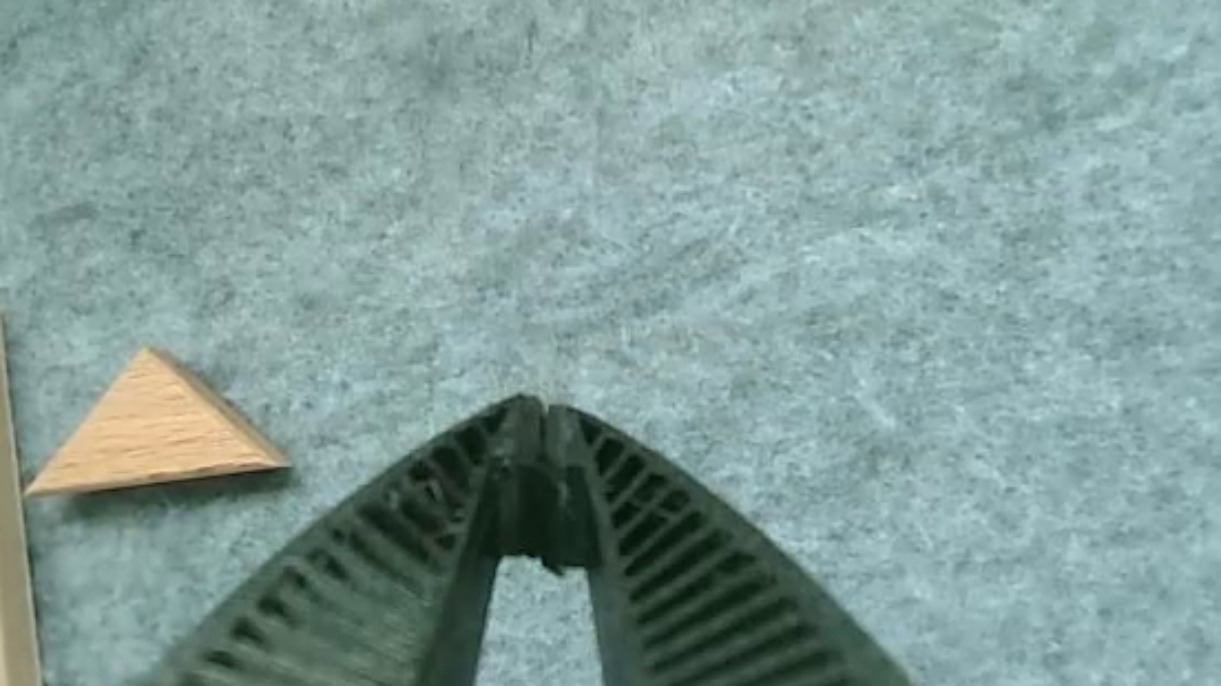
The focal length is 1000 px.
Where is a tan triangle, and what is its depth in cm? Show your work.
Pixel: (158, 425)
Endpoints: (142, 350), (158, 480)
Apparent size = sqrt((158 - 142)^2 + (480 - 350)^2) = 131 px
Real size ≈ 2.4 cm
Distance = focal length * real size / apparent size = 1000 * 2.4 / 131 = 18.3 cm
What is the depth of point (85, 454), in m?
0.180
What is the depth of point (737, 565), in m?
0.095
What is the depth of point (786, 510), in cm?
17.1
